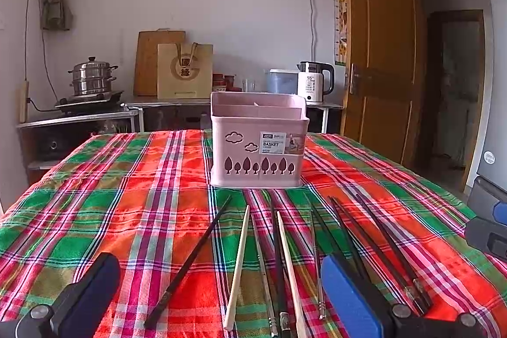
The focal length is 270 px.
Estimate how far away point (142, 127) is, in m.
1.324
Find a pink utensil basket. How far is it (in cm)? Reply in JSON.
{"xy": [259, 131], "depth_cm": 38.5}
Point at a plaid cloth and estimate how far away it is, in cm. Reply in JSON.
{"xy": [138, 198], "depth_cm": 36.9}
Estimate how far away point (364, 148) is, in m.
0.650
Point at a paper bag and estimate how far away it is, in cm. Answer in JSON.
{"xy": [184, 66], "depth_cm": 139.4}
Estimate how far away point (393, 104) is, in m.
1.483
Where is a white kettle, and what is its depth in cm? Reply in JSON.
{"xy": [310, 76], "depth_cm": 131.5}
